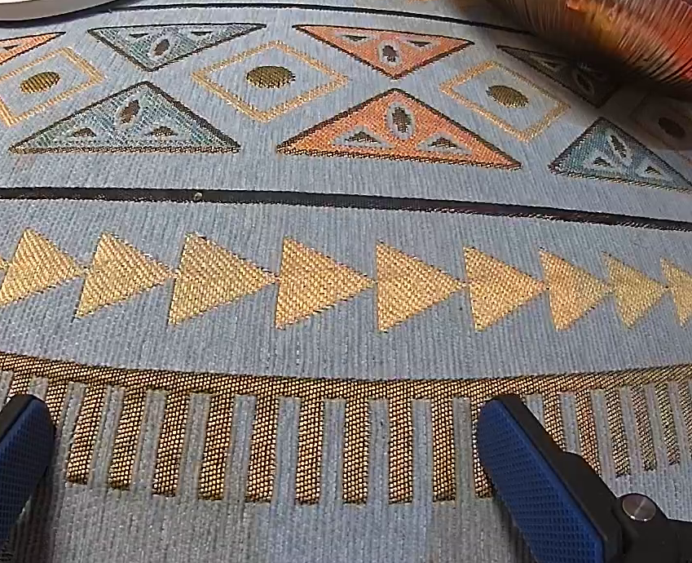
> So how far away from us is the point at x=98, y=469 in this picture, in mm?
approx. 95 mm
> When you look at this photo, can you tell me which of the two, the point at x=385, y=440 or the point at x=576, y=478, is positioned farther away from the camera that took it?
the point at x=385, y=440
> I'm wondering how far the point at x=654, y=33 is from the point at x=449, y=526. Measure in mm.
approx. 198 mm
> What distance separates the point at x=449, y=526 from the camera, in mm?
approx. 98 mm
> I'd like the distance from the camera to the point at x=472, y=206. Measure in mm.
approx. 152 mm
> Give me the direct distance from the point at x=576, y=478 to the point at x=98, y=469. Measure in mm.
approx. 97 mm
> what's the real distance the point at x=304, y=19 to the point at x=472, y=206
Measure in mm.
approx. 128 mm
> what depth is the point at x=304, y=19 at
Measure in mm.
approx. 211 mm
